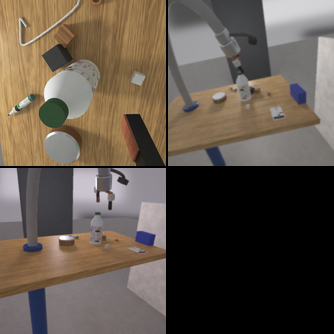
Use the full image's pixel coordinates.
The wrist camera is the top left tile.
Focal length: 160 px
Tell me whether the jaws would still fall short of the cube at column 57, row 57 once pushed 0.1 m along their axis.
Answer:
yes
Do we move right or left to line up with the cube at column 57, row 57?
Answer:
left
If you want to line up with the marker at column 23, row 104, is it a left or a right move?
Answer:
left
